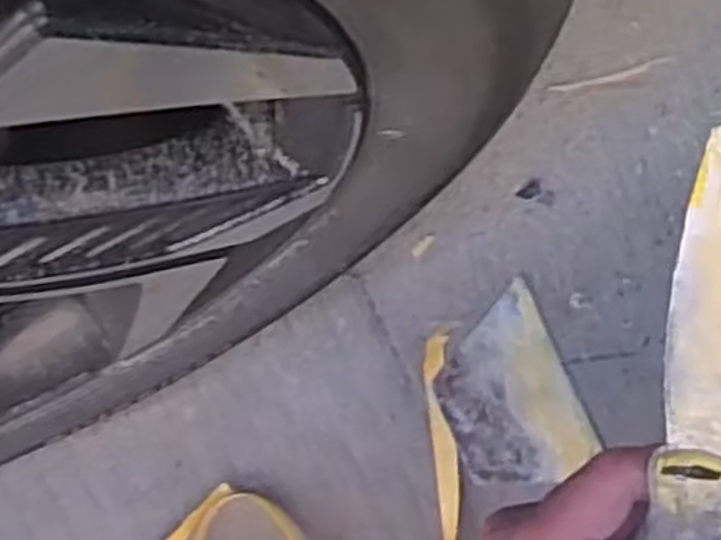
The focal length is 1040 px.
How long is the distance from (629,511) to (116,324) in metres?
0.36

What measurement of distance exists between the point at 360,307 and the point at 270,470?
12.4cm

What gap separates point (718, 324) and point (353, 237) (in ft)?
0.98

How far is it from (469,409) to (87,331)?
23.6 cm

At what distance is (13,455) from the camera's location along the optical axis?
68.0cm

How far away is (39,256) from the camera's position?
43.2cm

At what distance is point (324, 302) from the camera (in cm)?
68.1

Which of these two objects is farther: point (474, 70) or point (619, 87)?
point (619, 87)

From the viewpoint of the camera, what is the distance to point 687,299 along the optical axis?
0.909 ft

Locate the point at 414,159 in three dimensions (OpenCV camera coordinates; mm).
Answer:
(25, -50, 476)

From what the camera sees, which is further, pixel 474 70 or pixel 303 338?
pixel 303 338

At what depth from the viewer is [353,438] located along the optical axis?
2.202 ft

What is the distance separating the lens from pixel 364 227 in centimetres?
54.5

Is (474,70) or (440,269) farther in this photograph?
(440,269)

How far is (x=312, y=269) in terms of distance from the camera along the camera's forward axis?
0.58 metres

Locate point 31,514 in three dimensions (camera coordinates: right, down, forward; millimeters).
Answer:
(-210, 158, 686)

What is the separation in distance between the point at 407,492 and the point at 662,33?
1.097ft

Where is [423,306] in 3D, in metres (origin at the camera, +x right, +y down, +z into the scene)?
(0.041, 0.024, 0.667)

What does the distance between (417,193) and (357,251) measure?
6.9 centimetres

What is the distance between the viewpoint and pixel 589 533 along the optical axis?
0.999 ft

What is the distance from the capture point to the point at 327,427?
67.8 centimetres
